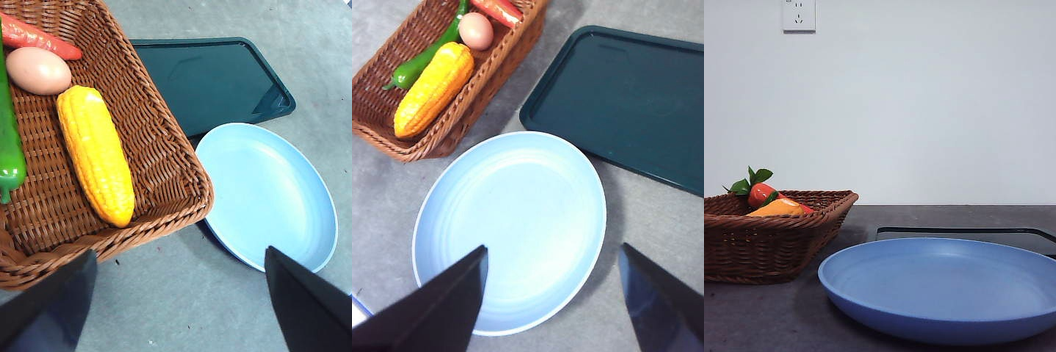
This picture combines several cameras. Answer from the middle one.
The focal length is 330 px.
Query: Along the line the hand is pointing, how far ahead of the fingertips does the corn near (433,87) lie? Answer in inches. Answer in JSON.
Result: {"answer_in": 12.0}
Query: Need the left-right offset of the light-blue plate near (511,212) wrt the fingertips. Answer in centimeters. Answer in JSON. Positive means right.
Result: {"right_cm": -4.4}
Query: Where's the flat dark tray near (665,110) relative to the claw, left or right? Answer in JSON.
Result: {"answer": "right"}
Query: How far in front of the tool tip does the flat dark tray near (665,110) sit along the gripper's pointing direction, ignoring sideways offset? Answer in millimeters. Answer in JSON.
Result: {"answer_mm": 236}
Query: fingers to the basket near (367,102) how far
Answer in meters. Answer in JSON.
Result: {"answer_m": 0.428}
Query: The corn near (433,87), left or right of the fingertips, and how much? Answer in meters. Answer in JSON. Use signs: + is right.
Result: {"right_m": -0.143}
